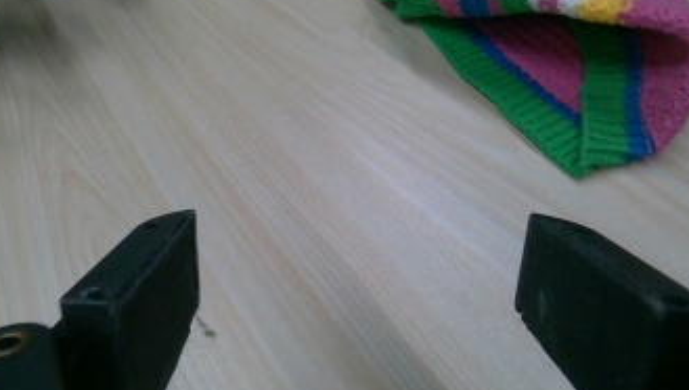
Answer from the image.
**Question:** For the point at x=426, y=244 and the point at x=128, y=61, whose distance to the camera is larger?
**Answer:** the point at x=128, y=61

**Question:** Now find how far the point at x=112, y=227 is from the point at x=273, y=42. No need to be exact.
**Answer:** 14 cm

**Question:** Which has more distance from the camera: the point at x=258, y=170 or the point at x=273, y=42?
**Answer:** the point at x=273, y=42

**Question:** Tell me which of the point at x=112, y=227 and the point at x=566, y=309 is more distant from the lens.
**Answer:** the point at x=112, y=227

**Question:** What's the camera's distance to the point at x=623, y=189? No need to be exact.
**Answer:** 17 cm

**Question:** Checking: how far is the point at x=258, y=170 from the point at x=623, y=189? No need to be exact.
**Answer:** 15 cm

